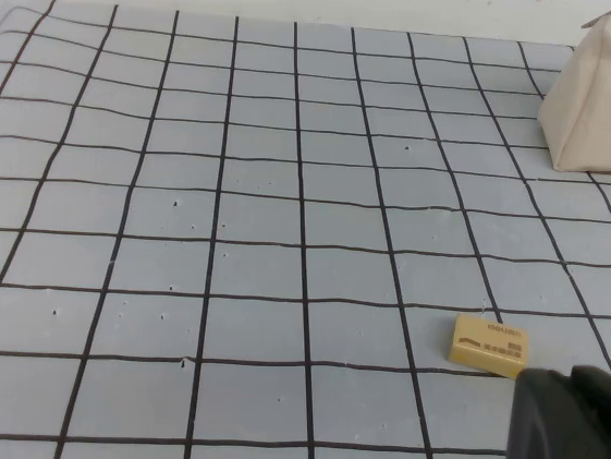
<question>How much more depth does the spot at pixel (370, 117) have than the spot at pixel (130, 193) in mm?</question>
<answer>92 mm</answer>
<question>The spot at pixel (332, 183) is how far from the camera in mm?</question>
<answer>395 mm</answer>
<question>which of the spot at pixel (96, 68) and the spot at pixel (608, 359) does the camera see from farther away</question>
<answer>the spot at pixel (96, 68)</answer>
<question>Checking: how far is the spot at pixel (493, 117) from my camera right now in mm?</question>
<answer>477 mm</answer>
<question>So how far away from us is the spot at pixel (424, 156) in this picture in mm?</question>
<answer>429 mm</answer>
